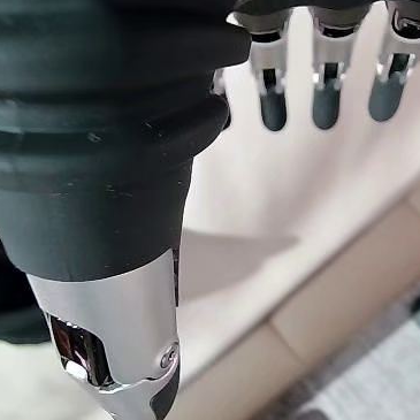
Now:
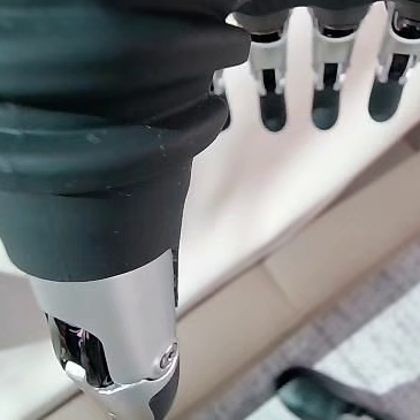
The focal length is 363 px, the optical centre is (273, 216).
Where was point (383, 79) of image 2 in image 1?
on the gripper
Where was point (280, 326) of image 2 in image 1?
out of view
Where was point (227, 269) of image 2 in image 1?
[377, 212]
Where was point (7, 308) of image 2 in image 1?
[208, 268]
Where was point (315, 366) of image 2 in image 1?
out of view
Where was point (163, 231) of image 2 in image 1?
on the gripper
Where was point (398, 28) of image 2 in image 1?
on the gripper
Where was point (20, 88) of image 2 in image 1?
on the gripper
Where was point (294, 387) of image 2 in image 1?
out of view
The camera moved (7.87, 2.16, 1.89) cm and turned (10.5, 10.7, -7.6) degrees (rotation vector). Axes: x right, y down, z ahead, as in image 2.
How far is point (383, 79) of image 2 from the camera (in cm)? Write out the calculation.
Match in image 1: it moves with the camera, so can't triangulate
Depth ≈ 15.4 cm
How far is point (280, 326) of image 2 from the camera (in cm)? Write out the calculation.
Match in image 1: out of view, so can't triangulate
Depth ≈ 38.4 cm
